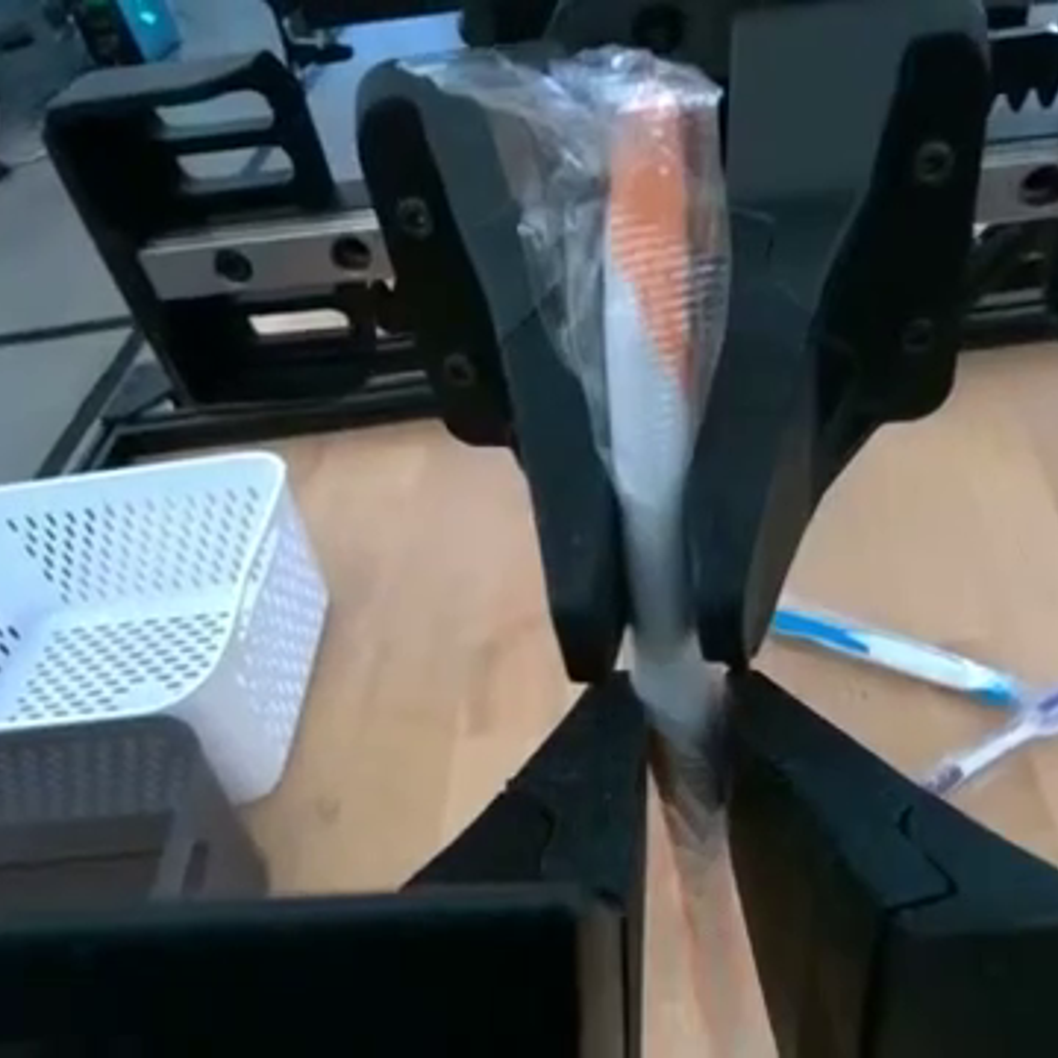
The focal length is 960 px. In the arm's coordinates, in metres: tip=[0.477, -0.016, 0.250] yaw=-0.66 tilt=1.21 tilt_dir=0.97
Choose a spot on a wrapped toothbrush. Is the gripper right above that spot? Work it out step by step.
Wrapped toothbrush: at (648, 265)
Where the gripper would land: (683, 703)
Offset right in the picture ≈ 0.003 m
Offset up in the picture ≈ 0.017 m
Picture right, in the arm's axes = (cos(yaw), sin(yaw)) = (cos(-0.66), sin(-0.66)) = (0.790, -0.613)
Picture up, in the arm's axes = (-sin(yaw), cos(yaw)) = (0.613, 0.790)
Move = offset right × picture right + offset up × picture up = 0.003 × (0.790, -0.613) + 0.017 × (0.613, 0.790) = (0.013, 0.012) m
New position = tip + move = (0.477, -0.016) + (0.013, 0.012) = (0.490, -0.004) m
Length of the move = √(0.013² + 0.012²) = 0.018 m
Lined up (within 0.02 m)? 0.018 < 0.02, so yes
